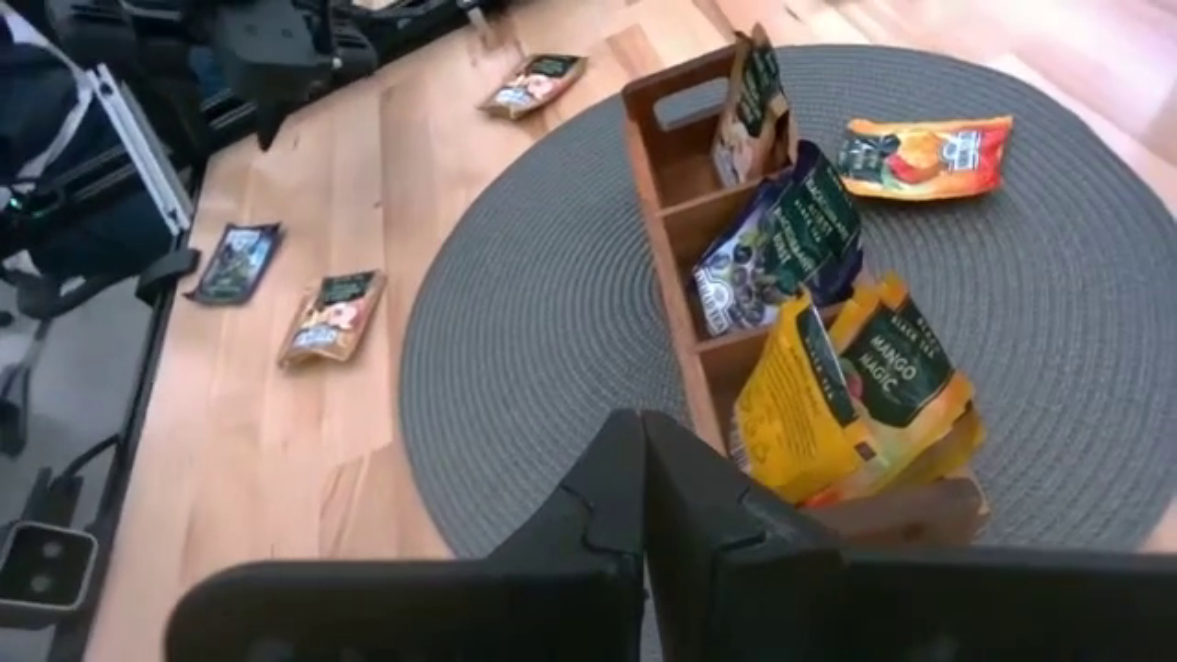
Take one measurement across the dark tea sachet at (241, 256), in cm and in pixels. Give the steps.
Physical size ≈ 7.2 cm
Opposite edges: (212, 304), (260, 225)
Size in the image = √((260 - 212)² + (304 - 225)²) = 92 px
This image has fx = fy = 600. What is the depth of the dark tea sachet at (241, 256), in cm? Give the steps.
Depth = focal length · physical size / size in the image = 600 · 7.2 / 92 = 47.0 cm
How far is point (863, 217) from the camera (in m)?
0.300
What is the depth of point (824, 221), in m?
0.233
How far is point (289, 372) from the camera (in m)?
0.384
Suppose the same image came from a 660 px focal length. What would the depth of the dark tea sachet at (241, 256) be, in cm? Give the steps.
Depth = focal length · physical size / size in the image = 660 · 7.2 / 92 = 51.7 cm
